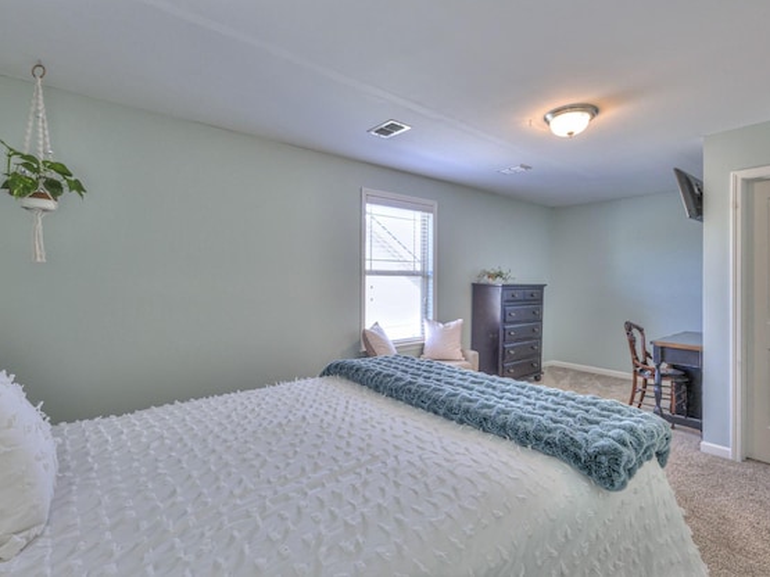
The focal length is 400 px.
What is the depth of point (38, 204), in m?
1.971
